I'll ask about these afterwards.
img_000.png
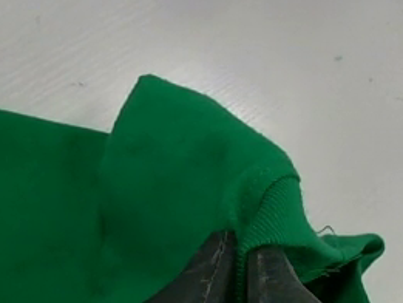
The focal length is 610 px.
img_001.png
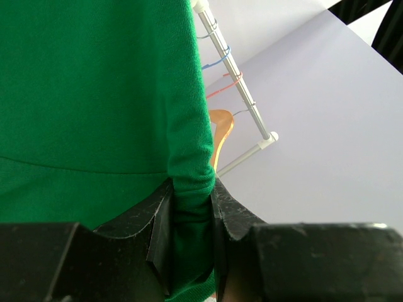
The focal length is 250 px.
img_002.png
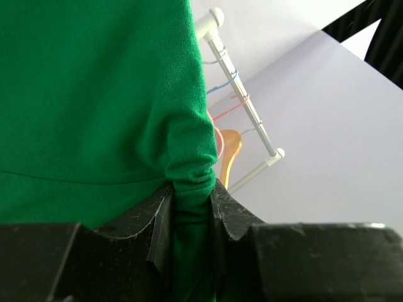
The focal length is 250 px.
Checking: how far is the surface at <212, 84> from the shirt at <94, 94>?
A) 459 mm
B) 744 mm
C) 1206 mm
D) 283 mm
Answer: B
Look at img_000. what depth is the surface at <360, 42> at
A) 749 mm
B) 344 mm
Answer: B
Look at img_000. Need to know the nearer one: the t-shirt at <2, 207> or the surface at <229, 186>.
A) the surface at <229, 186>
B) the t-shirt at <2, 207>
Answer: A
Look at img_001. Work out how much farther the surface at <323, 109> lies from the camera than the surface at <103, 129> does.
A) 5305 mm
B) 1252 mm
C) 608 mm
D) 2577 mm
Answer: C
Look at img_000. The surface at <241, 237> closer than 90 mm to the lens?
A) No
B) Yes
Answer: A
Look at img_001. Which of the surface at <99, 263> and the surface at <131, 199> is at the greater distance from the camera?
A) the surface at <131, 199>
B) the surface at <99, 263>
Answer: A
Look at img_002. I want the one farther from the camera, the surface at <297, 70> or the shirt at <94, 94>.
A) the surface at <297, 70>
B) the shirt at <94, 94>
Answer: A
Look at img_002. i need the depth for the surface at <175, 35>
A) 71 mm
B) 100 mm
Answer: B
